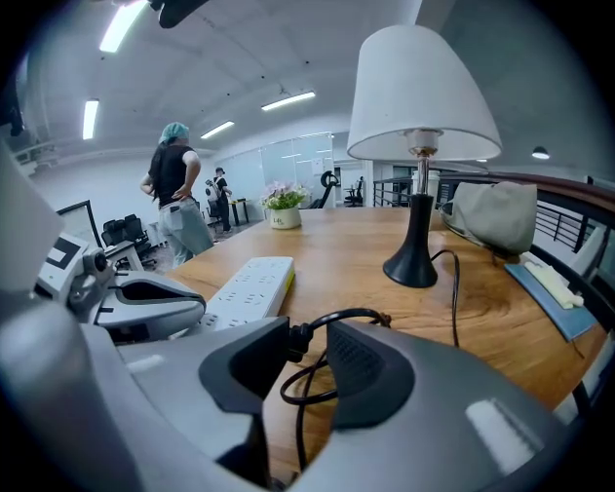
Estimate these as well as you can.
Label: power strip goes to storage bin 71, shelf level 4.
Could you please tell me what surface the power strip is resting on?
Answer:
It is resting on a wooden tabletop.
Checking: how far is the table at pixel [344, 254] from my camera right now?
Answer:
About 320 mm.
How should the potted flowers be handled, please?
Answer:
Please hold them by the pot and keep it upright so that the flowers are not crushed.
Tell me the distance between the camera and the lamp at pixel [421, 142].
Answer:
About 142 mm.
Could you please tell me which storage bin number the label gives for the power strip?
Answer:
The label gives storage bin 71 for the power strip.
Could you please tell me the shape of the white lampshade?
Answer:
A tapered cone, wider at the bottom
